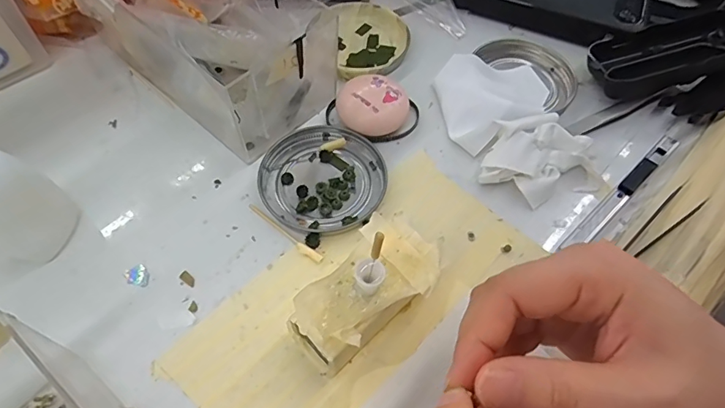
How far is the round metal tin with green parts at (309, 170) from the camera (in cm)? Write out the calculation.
Edge pixels: (257, 179), (388, 179)
Real size ≈ 8.4 cm
Size in pixels = 388 − 257 = 131 px
Focal length ≈ 460 px
Distance = focal length × real size / size in pixels = 460 × 8.4 / 131 = 29.5 cm
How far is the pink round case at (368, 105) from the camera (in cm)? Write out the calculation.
Edge pixels: (335, 105), (409, 105)
Real size ≈ 5.1 cm
Size in pixels = 409 − 335 = 74 px
Distance = focal length × real size / size in pixels = 460 × 5.1 / 74 = 31.7 cm
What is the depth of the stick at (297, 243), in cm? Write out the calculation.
Edge pixels: (249, 208), (321, 261)
Real size ≈ 5.4 cm
Size in pixels = √((321 − 249)² + (261 − 208)²) = 89 px
Distance = focal length × real size / size in pixels = 460 × 5.4 / 89 = 27.9 cm
